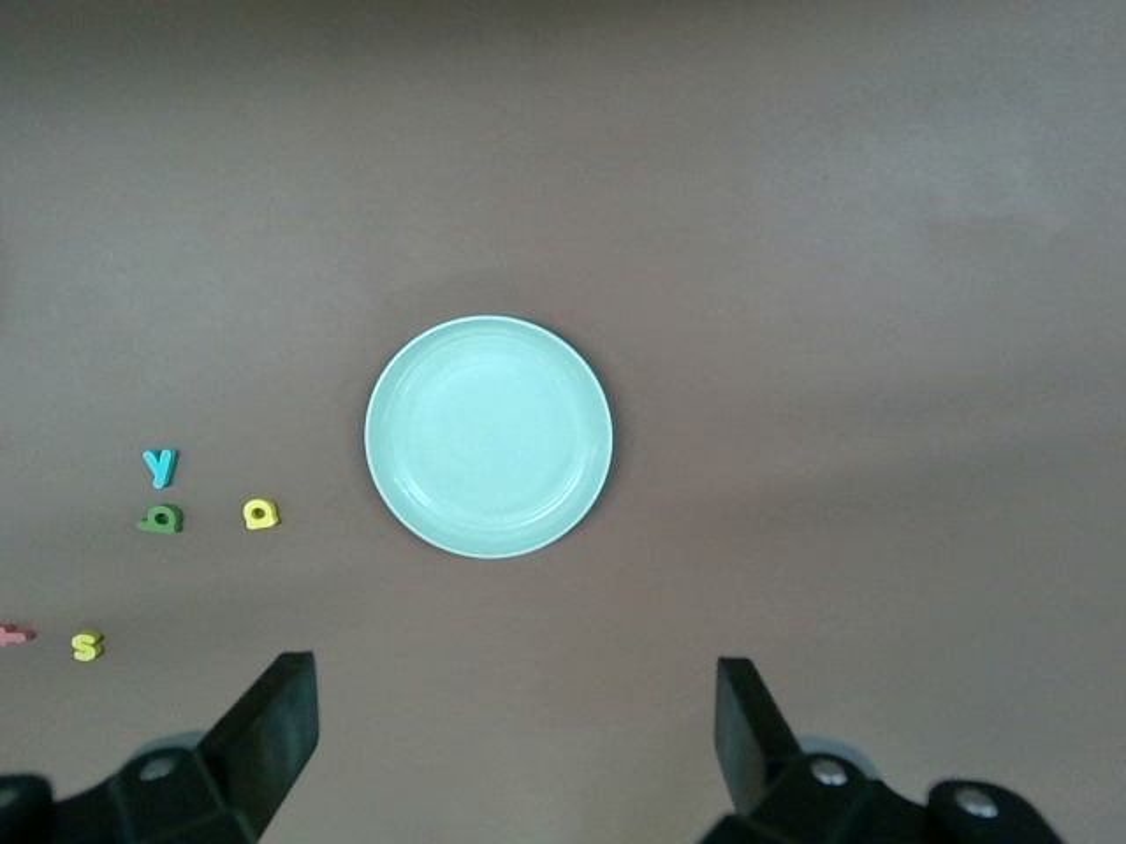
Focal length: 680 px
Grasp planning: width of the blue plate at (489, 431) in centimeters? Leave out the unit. 19.8
